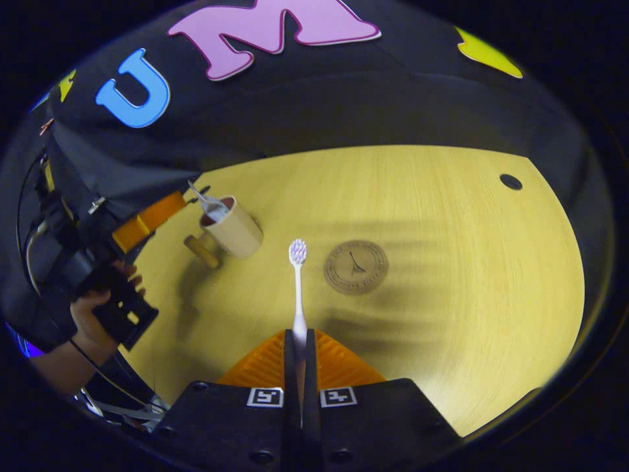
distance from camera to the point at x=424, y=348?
roughly 18.9 cm
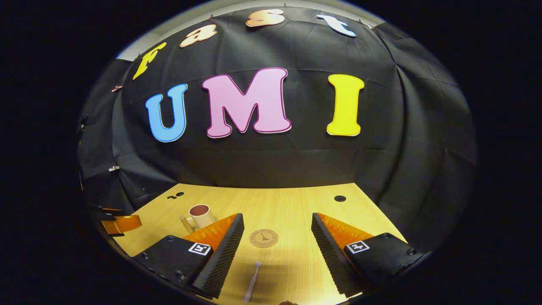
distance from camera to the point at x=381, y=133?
roughly 50.0 cm
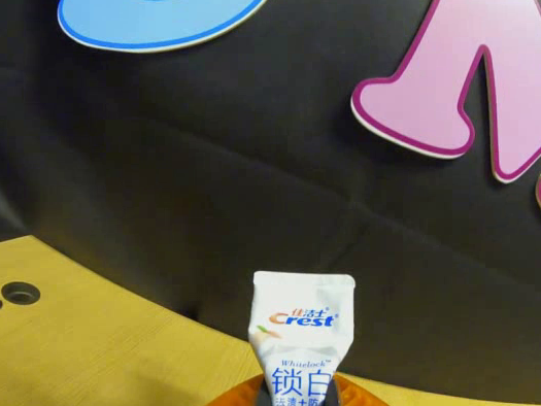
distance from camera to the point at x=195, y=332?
roughly 35.5 cm
